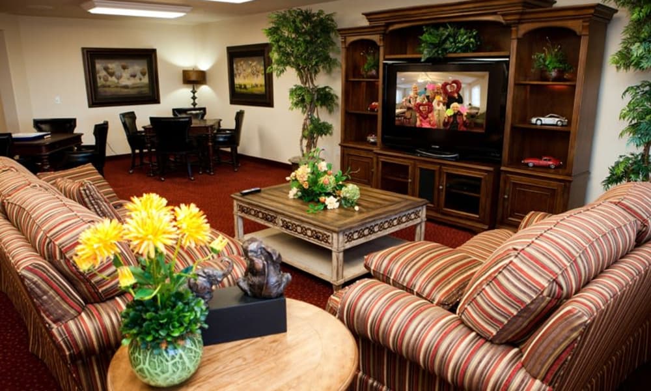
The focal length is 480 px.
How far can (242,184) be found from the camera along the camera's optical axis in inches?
260

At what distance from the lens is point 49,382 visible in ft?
7.78

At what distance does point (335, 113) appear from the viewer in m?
6.57

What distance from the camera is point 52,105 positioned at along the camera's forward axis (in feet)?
25.9

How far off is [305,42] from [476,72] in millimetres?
2352

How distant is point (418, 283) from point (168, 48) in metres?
8.18

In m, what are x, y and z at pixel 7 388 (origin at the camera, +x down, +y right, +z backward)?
(0.95, -1.56, -2.33)

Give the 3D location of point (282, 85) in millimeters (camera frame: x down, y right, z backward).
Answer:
(-1718, -668, -7449)

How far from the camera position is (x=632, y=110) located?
140 inches

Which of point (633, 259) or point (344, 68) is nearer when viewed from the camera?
point (633, 259)

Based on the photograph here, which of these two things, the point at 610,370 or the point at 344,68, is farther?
the point at 344,68

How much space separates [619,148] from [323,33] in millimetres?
3643

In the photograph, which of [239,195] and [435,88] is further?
[435,88]

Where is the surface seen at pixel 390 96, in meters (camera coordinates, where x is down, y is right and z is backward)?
(-1.09, 0.72, -5.25)

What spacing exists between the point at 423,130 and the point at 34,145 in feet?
13.4

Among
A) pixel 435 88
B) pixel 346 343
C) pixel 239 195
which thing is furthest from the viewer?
pixel 435 88

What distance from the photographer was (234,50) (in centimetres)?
822

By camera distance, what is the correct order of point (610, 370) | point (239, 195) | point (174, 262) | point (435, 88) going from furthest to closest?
point (435, 88)
point (239, 195)
point (610, 370)
point (174, 262)

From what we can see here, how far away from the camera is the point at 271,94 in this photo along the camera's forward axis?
7.69 metres

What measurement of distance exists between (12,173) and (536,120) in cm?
401

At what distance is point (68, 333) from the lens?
1.66 meters

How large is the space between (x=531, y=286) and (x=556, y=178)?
2.89 metres

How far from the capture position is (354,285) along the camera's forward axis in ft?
6.67
